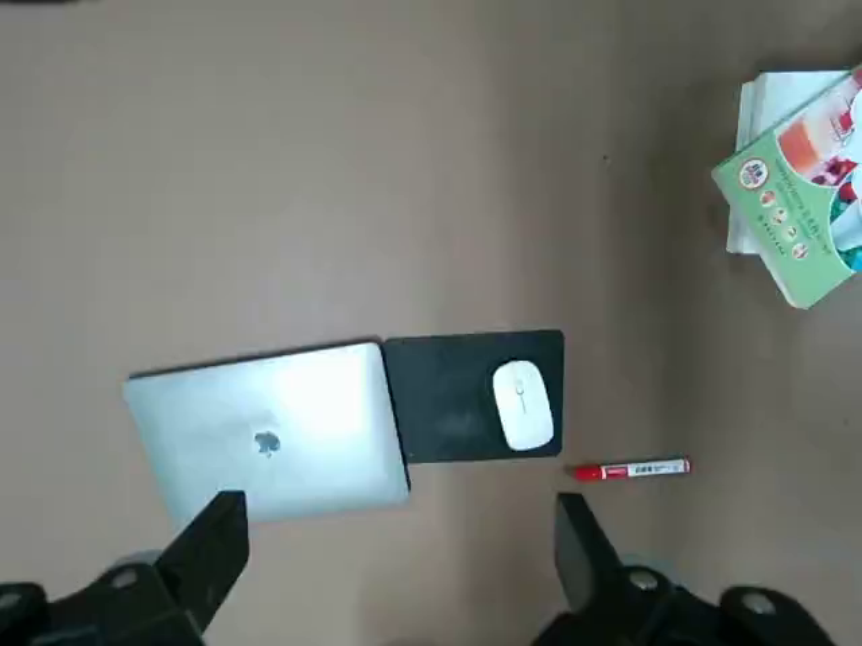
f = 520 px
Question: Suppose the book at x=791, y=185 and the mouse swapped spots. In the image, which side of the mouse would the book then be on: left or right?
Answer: left

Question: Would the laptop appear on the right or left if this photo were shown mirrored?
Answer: right

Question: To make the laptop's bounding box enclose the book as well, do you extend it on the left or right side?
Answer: right

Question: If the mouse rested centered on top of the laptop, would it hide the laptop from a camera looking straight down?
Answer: no

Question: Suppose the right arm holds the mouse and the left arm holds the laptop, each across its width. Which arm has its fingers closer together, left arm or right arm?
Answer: right arm

